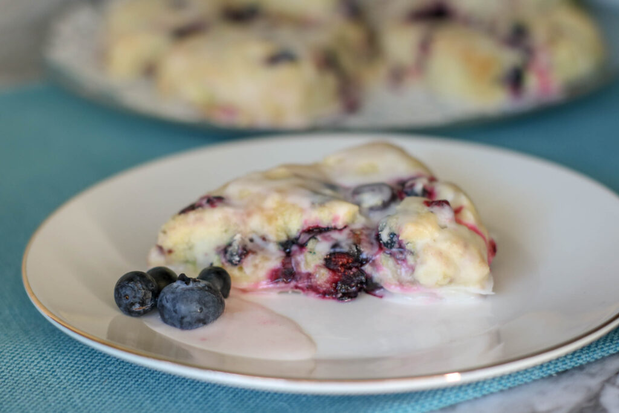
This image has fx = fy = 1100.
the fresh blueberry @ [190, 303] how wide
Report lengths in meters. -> 0.017
